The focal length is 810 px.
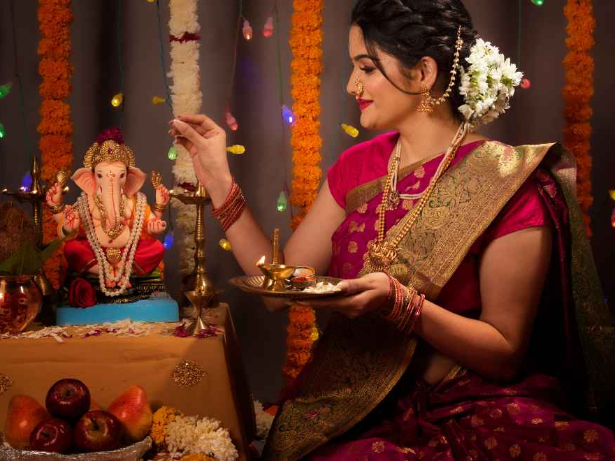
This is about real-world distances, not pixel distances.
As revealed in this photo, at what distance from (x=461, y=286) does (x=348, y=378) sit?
405 mm

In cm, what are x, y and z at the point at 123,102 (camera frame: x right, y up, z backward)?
(-78, 54, -348)

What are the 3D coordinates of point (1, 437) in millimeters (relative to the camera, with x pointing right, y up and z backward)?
(-828, -562, -2239)

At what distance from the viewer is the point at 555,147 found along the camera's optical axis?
7.54 feet

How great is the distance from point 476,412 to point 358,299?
437 mm

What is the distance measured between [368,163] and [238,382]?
89cm

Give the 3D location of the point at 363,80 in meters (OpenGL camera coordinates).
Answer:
(0.16, 0.43, -2.32)

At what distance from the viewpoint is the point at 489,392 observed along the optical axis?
2106 millimetres

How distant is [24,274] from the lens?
2.45 m

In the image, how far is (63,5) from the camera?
3350 mm

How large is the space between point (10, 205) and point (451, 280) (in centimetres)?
133

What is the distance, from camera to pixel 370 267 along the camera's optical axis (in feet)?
7.48

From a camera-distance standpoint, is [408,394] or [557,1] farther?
[557,1]

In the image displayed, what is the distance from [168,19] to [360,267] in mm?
1713

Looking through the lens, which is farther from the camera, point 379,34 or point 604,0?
point 604,0

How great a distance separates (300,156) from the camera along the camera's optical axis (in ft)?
11.6

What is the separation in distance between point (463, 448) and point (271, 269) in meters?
0.63

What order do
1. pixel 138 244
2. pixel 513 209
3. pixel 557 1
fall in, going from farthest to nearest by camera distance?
pixel 557 1, pixel 138 244, pixel 513 209

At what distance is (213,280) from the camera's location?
3.66m

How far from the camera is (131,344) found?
2399 mm

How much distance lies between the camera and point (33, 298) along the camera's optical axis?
8.06ft

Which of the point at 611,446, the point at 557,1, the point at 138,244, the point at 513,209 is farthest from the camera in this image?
the point at 557,1

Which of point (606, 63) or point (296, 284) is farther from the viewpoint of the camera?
point (606, 63)
